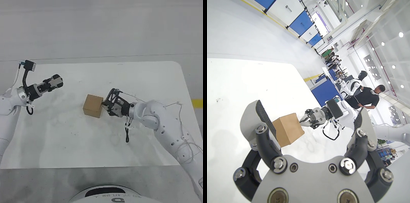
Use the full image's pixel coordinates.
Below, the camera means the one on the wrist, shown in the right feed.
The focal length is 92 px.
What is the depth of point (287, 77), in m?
0.567
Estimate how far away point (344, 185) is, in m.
0.049
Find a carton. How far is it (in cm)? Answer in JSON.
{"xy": [288, 128], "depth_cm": 27.7}
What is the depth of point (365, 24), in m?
5.862
